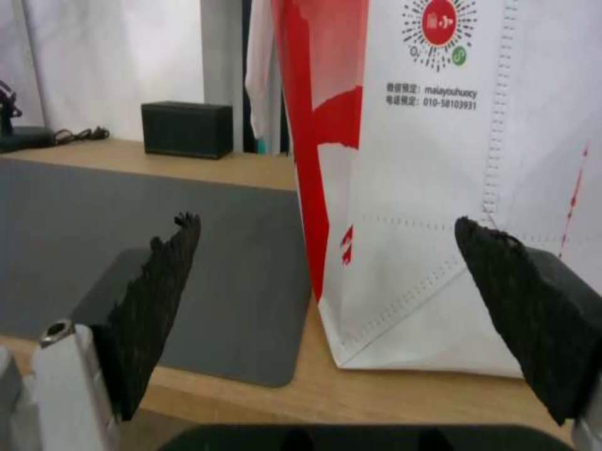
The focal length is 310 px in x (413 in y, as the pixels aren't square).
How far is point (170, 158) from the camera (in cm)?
77.3
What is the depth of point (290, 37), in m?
0.250
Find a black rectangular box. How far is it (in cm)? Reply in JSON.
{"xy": [182, 129], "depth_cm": 77.1}
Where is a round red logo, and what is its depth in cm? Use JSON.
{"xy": [439, 24], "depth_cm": 19.0}
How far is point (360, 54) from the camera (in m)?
0.201
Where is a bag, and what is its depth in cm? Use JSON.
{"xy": [438, 111], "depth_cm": 19.8}
